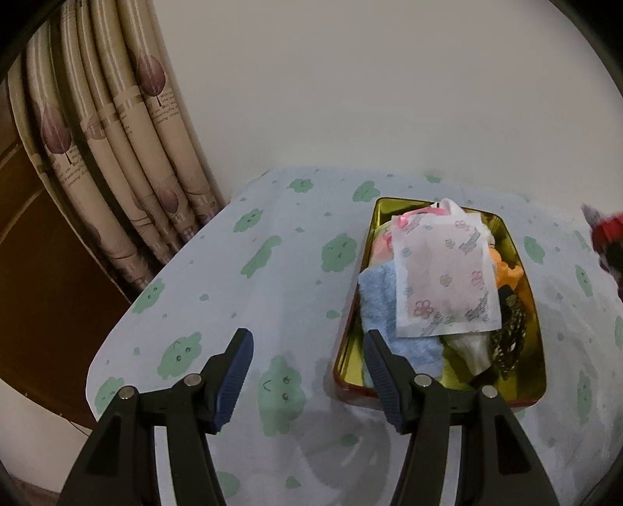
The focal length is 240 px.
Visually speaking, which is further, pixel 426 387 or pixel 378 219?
pixel 378 219

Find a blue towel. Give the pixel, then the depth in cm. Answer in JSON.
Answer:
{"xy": [386, 308], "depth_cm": 17.7}

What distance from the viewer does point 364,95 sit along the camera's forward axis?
0.351 m

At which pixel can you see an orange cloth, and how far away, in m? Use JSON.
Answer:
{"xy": [506, 278], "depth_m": 0.175}

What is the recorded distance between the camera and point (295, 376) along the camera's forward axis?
0.638 ft

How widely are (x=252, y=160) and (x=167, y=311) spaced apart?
17.92 inches

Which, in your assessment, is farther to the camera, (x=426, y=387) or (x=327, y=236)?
(x=327, y=236)

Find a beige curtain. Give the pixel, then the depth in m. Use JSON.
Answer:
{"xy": [117, 156], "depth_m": 0.416}

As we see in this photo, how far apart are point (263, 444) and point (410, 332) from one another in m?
0.144

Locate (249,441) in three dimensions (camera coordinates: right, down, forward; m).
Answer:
(-0.047, 0.142, 0.153)

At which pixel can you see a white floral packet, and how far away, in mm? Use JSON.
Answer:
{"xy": [444, 280], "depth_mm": 154}

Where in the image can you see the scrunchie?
(604, 234)

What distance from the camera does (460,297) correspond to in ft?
0.482

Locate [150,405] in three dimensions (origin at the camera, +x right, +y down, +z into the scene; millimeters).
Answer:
(-56, 49, 61)

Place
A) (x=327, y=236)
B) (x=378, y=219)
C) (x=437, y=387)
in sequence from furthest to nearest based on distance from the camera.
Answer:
(x=327, y=236) → (x=378, y=219) → (x=437, y=387)

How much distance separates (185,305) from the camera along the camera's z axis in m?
0.271

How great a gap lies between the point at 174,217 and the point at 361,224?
1.825 ft

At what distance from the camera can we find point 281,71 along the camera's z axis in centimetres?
36.5

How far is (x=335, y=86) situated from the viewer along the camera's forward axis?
359 mm

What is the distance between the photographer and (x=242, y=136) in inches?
20.71

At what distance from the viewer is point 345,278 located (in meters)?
0.274

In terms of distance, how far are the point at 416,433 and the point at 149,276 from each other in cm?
71.4
